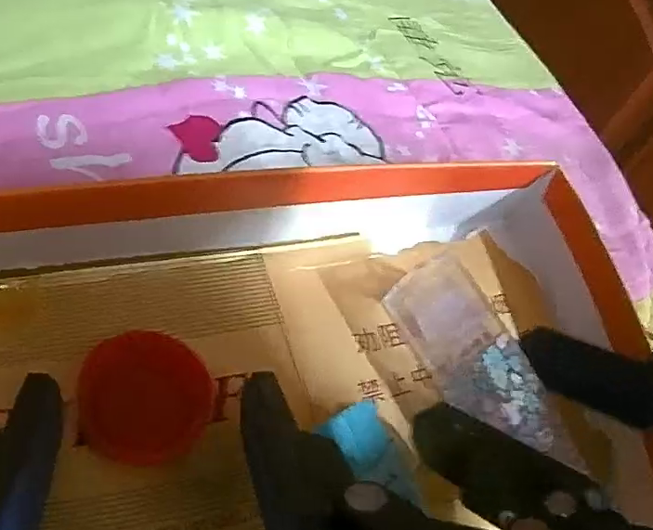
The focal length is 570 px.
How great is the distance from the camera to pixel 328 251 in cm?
17.2

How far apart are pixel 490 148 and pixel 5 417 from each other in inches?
8.53

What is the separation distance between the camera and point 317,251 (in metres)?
0.170

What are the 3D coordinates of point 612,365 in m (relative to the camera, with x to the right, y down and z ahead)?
(0.085, 0.028, 0.150)

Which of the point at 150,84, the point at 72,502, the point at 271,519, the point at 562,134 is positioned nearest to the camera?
the point at 271,519

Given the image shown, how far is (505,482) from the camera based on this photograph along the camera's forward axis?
0.119 metres

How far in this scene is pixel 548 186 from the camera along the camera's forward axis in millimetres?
199

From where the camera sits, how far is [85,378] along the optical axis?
0.115m

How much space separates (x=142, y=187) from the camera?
12.3 cm

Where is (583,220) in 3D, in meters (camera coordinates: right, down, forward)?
(0.094, -0.014, 0.189)

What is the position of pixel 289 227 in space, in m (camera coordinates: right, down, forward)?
(-0.010, -0.010, 0.160)

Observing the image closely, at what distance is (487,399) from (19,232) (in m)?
0.127

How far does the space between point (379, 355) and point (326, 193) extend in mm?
47

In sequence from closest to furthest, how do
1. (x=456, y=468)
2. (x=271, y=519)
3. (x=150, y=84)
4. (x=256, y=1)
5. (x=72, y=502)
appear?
(x=271, y=519) → (x=72, y=502) → (x=456, y=468) → (x=150, y=84) → (x=256, y=1)

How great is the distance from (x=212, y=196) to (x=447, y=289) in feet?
0.233

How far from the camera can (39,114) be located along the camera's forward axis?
15.9 centimetres

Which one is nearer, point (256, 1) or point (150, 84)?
point (150, 84)

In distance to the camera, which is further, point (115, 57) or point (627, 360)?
point (115, 57)

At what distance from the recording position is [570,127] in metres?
0.298

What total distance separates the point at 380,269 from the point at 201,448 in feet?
0.259

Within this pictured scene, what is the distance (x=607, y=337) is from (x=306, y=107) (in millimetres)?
138

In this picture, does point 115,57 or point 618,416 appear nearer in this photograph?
point 618,416

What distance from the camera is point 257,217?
15.0 centimetres
